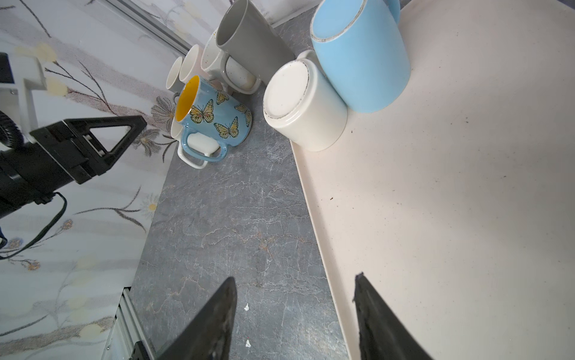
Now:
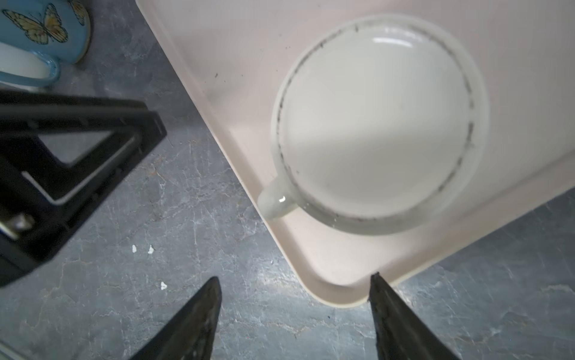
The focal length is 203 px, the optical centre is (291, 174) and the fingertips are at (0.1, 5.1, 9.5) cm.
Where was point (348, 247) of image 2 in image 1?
out of view
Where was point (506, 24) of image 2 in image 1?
out of view
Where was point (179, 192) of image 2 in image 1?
[279, 274]
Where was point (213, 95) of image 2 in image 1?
[326, 212]
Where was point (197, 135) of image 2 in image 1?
[305, 236]
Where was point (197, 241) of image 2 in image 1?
[283, 324]
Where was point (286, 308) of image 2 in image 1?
out of view
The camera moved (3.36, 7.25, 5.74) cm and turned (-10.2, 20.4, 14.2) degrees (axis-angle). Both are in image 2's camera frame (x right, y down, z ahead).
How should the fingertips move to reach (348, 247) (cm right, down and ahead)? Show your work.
Same point in image 1: out of view, so can't triangulate
Depth ≈ 15.4 cm
Right of the camera ≈ 4.3 cm
Down from the camera ≈ 5.2 cm
From the fingertips = (right, down, depth) − fingertips = (4.3, 5.2, 15.4) − (0.1, 5.1, 9.5) = (4.2, 0.1, 5.9) cm
Between the fingers? no
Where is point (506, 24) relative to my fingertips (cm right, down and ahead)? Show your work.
Same point in image 1: out of view, so can't triangulate
Depth ≈ 12.1 cm
Right of the camera ≈ 12.9 cm
Down from the camera ≈ -8.4 cm
From the fingertips = (right, down, depth) − fingertips = (12.9, -8.4, 12.1) − (0.1, 5.1, 9.5) = (12.8, -13.5, 2.6) cm
Between the fingers? no
